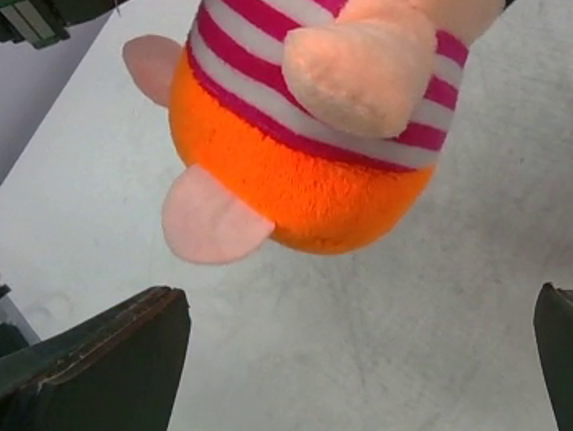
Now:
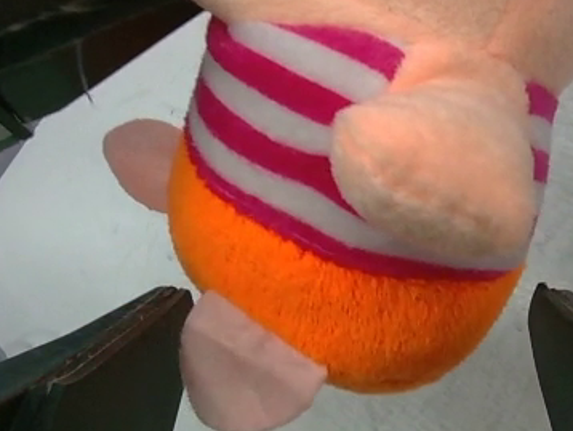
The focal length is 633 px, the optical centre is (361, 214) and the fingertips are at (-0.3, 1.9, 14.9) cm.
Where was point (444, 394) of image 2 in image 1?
[426, 344]
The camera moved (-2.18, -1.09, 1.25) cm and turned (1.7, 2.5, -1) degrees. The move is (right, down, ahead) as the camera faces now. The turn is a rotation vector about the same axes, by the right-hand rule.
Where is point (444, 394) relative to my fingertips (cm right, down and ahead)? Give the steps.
Same point in image 1: (426, 344)
Lens distortion: small
With the camera's turn undone = (426, 344) rotated by (-1.7, -2.5, 1) degrees = (396, 364)
Parallax in x = 396 - 444 = -48 px
Pixels from centre = 396 - 361 = 35 px
Depth = (focal length * move right - pixels from centre * move ahead) / parallax = (633 * (-2.18) - 35 * 1.25) / (-48) = (-1379.94 - 43.75) / (-48) = -1423.69 / (-48) = 29.7 cm
Right of the camera = (x - centre x) * depth / focal length = (444 - 361) * 29.7 / 633 = 3.9 cm
Down from the camera = (y - centre y) * depth / focal length = (394 - 214) * 29.7 / 633 = 8.4 cm
Offset = (right, down, depth) - fingertips = (3.9, 8.4, 29.7) - (-0.3, 1.9, 14.9) = (4.2, 6.5, 14.8) cm
Is that point where the fingertips would close? no
